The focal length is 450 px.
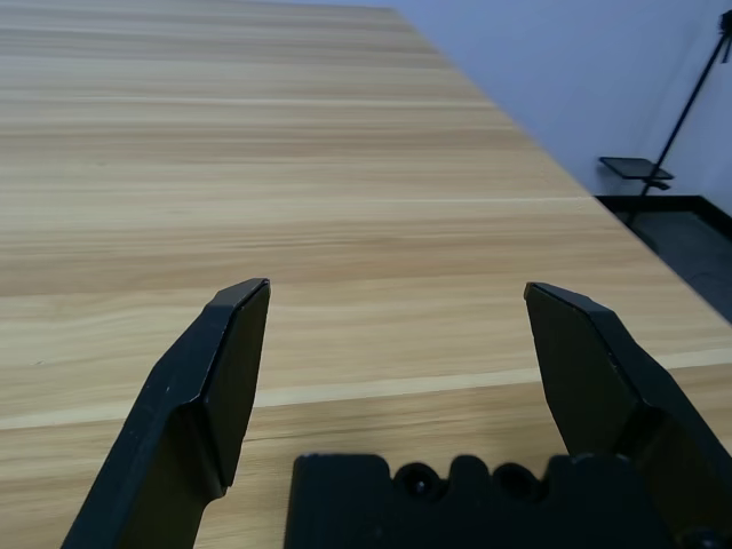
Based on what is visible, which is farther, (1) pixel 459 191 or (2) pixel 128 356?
(1) pixel 459 191

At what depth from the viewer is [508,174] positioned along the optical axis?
0.369 metres

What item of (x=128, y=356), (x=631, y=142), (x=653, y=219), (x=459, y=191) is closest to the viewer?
(x=128, y=356)

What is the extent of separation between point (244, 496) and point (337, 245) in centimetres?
15.6

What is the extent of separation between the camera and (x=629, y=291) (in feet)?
0.882

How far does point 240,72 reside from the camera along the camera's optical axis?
1.596 ft

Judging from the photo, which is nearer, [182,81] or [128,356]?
[128,356]

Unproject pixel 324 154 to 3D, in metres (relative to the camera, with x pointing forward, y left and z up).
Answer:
(0.367, 0.029, 0.097)

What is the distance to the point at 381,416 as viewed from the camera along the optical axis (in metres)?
0.195

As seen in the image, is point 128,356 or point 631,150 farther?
point 631,150

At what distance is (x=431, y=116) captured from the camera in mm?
441

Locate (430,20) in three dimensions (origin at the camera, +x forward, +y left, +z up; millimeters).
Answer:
(1128, -178, 639)

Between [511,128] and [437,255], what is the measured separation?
0.223 m

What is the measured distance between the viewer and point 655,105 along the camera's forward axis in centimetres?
143.8

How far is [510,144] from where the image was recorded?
409mm

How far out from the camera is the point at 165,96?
1.395 ft

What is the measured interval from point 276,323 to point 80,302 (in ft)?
0.336

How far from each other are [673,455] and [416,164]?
31.8cm

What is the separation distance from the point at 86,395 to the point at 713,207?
2.169 metres

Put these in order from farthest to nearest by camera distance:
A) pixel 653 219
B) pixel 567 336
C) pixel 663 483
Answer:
pixel 653 219 > pixel 567 336 > pixel 663 483

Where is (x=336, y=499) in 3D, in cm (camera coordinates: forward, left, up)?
(5.8, 0.3, -2.9)

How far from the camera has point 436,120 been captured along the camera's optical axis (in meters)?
0.435

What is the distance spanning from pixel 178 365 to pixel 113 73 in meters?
0.488
